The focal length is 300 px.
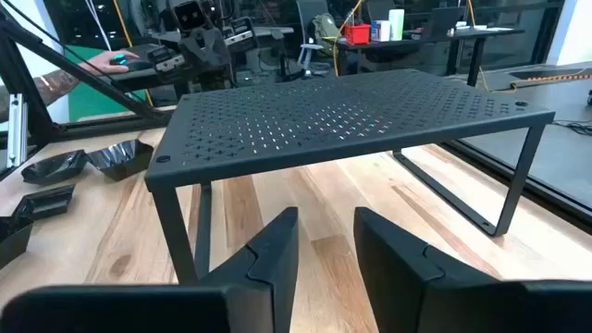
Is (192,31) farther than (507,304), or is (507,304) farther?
(192,31)

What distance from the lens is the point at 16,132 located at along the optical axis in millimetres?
589

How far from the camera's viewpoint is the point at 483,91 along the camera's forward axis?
30.5cm

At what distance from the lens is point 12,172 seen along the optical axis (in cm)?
54.4

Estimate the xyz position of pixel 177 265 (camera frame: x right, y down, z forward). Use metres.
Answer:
(-0.091, 0.072, 0.219)

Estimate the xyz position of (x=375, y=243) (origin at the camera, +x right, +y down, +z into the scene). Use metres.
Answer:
(0.020, 0.021, 0.082)

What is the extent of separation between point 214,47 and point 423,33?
2.833 m

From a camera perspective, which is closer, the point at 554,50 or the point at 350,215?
the point at 350,215

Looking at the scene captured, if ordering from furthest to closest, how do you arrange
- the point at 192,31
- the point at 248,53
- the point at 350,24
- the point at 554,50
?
the point at 554,50, the point at 350,24, the point at 248,53, the point at 192,31

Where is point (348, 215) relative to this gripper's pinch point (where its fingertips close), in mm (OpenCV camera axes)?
(46, 39, 253)

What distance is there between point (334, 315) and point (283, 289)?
20.0 cm

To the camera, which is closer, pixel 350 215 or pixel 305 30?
pixel 350 215

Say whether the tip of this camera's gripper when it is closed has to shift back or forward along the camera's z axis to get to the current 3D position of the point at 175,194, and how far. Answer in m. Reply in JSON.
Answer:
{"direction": "forward", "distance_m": 0.090}

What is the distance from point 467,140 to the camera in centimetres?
50.1

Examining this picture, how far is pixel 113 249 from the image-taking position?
1.086 ft

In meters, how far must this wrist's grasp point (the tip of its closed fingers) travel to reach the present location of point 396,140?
0.133

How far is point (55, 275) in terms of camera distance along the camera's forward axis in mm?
303

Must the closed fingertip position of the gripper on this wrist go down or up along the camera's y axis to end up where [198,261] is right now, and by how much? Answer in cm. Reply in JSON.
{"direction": "down", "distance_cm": 7.6}

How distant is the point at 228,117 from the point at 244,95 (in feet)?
0.254

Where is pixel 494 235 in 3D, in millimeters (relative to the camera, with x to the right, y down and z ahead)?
(203, 71, 313)

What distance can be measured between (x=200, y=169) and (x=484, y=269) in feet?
0.873

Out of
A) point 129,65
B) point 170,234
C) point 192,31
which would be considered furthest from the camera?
point 129,65

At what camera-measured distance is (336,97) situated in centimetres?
31.6

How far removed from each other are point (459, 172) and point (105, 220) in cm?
48.8

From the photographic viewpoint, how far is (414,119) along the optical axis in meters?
0.245

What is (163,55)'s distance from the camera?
503 mm

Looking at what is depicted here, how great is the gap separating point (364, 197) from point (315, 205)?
0.066 metres
